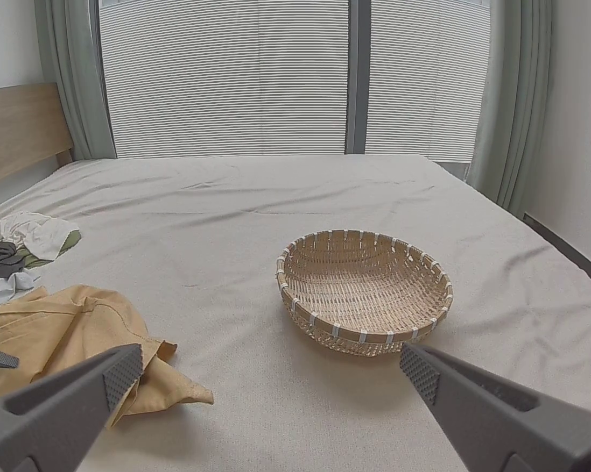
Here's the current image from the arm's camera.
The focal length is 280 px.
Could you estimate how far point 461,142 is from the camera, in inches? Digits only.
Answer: 54.9
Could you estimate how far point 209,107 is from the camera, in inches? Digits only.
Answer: 52.2
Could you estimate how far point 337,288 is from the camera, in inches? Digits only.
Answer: 20.6
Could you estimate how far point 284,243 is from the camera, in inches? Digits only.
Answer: 25.1
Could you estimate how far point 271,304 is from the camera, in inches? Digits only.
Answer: 18.6
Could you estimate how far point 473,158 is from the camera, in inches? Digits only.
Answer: 55.3
